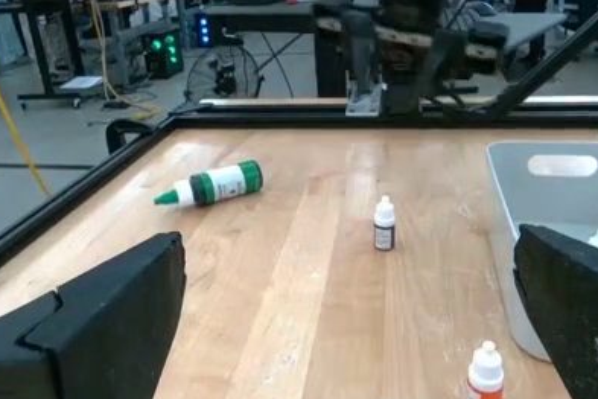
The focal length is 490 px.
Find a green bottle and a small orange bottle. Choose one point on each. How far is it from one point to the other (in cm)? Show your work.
Green bottle: pixel (221, 185), depth: about 54.1 cm
Small orange bottle: pixel (484, 384), depth: about 26.0 cm
Difference across the image: about 20.5 cm
Depth difference = 54.1 - 26.0 = 28.1 cm
Total distance = sqrt(difference across the image^2 + depth difference^2) = sqrt(20.5^2 + 28.1^2) = 34.8 cm
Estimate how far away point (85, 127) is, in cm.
367.5
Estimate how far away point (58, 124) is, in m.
3.803
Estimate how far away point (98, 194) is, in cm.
59.5
